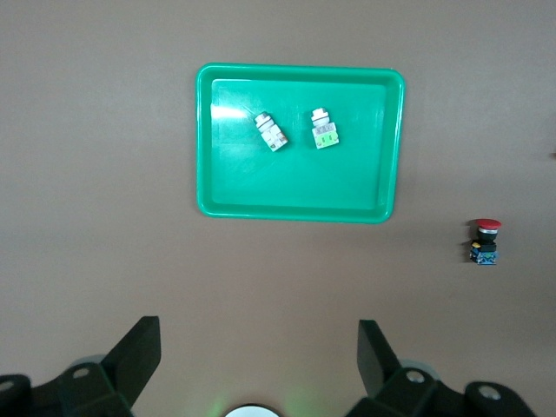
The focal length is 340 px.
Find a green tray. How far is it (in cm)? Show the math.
Position in the image: (342, 182)
Opposite edges: (197, 140), (397, 146)
Span in the image = √((397 − 197)² + (146 − 140)²) = 200 px
Actual span ≈ 33.5 cm
Depth = focal length × actual span / span in the image = 340 × 33.5 / 200 = 57.0 cm
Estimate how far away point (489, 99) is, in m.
0.56
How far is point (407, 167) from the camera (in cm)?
58.8
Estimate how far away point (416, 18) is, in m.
0.54
